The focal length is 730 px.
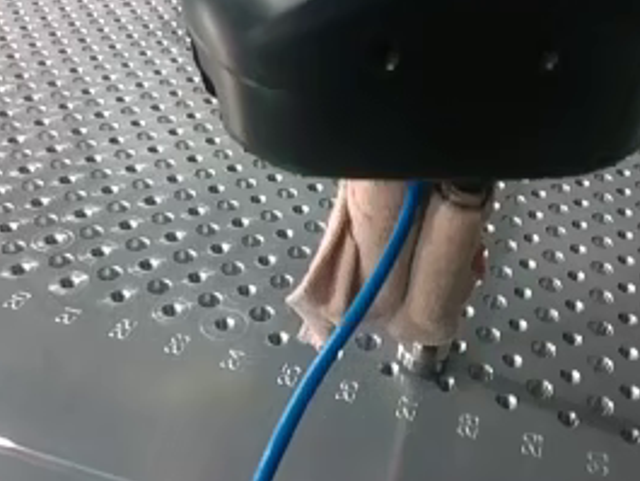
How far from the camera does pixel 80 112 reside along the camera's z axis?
37.8 centimetres

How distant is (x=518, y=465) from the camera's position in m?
0.22

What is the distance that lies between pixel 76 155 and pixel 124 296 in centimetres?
10.4

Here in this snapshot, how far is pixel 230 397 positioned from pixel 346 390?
3.7 cm

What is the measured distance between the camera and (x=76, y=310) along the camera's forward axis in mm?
260

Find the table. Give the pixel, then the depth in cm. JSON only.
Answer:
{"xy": [25, 177], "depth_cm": 32.6}

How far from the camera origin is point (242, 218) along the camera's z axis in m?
0.31

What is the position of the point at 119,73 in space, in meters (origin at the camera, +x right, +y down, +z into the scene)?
(-0.111, -0.093, 0.419)

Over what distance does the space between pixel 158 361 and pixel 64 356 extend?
0.03 meters

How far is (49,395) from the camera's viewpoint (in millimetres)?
228

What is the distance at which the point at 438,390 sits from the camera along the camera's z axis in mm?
239

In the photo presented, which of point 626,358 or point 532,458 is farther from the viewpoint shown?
point 626,358

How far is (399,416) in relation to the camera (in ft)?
0.75

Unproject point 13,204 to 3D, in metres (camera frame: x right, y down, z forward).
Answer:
(-0.125, -0.015, 0.309)

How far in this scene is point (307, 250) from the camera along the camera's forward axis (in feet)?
0.97

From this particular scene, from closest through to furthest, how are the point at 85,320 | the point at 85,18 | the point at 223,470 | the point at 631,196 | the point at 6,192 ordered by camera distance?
1. the point at 223,470
2. the point at 85,320
3. the point at 6,192
4. the point at 631,196
5. the point at 85,18

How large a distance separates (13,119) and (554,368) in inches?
10.91

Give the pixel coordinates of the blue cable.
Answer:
(344,329)

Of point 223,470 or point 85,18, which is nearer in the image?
point 223,470
